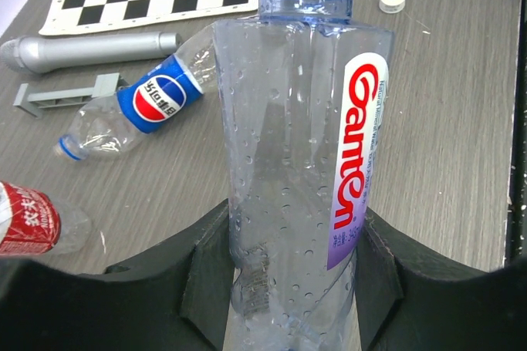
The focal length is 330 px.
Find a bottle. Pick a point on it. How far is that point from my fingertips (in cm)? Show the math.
Where the fingertips would meet: pixel (290, 207), depth ≈ 14.9 cm
Bottle: pixel (119, 117), depth ≈ 35.1 cm
Ahead = object depth - fingertip depth = 35.1 - 14.9 = 20.2 cm
Right of the fingertips ≈ -18.6 cm
Down from the fingertips ≈ -7.0 cm
Total distance = sqrt(ahead^2 + right^2 + down^2) = sqrt(20.2^2 + (-18.6)^2 + (-7.0)^2) = 28.3 cm
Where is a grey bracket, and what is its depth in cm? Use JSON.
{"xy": [32, 102], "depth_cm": 40.7}
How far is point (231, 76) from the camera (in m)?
0.089
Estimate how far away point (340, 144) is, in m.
0.090
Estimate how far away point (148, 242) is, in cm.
33.6
